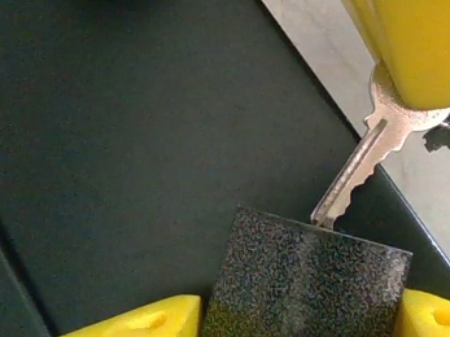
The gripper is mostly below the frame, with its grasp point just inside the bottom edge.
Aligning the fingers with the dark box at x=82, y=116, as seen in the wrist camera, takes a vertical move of 3 cm up.
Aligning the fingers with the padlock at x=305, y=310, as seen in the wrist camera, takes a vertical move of 1 cm up.
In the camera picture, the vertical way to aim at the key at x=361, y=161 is up.
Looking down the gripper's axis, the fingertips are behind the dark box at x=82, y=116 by 3 cm.
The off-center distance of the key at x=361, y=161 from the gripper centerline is 1 cm right.
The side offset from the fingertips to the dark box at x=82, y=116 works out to 4 cm left.
